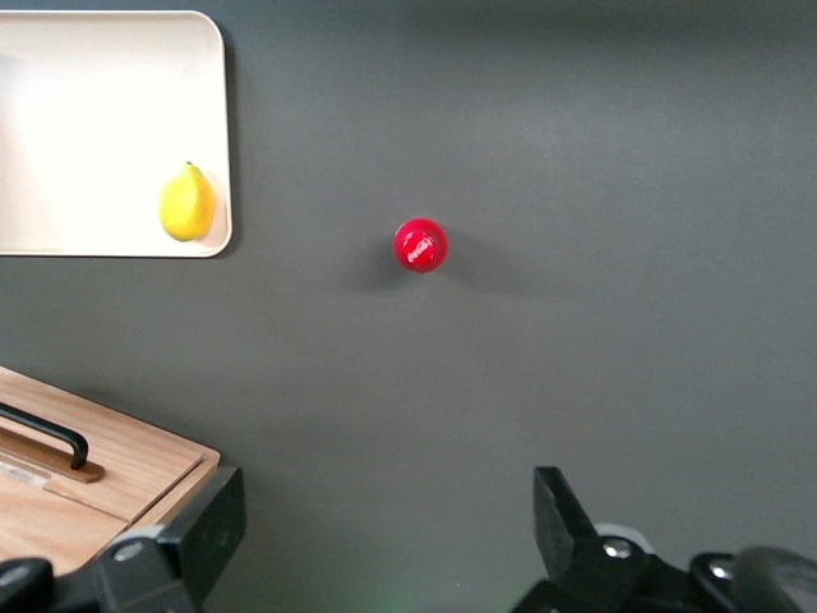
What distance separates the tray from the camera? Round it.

The range from the camera to the tray is 0.55 m.

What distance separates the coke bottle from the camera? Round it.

The range from the camera to the coke bottle is 0.44 m.

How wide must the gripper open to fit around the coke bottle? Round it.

A grasp on the coke bottle requires a jaw opening of about 0.05 m.

